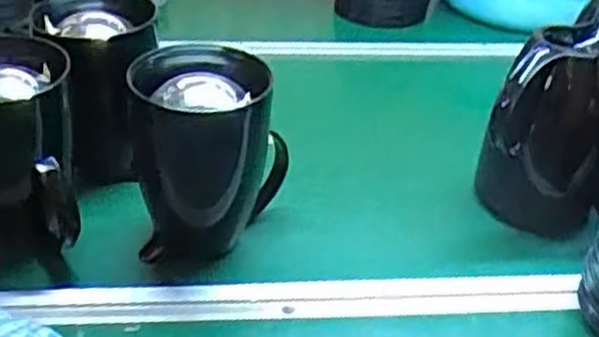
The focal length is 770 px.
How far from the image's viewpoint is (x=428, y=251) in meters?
0.844

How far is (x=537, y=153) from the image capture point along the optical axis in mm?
854

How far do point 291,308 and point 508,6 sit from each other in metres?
0.966

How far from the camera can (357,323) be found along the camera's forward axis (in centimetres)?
71.8

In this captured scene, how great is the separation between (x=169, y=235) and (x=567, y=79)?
0.437 m

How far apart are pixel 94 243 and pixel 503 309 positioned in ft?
1.335

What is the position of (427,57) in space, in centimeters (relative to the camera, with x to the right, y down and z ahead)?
(19.4, -16.7, 117.1)

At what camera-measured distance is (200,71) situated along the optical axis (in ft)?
2.392

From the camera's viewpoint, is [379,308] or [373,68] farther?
[373,68]

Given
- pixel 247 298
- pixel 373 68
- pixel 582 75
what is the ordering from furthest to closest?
pixel 373 68 > pixel 582 75 > pixel 247 298

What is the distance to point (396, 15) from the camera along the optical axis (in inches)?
55.85

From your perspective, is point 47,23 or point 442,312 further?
point 47,23

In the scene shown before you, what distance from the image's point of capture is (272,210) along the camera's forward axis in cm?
83.4

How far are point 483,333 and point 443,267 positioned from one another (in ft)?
0.410

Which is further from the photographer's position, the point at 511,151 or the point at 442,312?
the point at 511,151

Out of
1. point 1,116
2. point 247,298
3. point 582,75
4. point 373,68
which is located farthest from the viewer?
point 373,68

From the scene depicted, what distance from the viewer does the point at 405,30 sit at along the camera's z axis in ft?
4.759

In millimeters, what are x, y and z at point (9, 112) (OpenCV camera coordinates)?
(-248, -48, 656)

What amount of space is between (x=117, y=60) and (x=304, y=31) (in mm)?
741

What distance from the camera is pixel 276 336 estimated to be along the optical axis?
695 mm

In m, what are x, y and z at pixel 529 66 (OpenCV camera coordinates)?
(0.226, -0.100, 0.765)

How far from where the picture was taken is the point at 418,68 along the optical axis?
1.141 m

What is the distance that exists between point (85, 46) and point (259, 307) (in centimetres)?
30.2
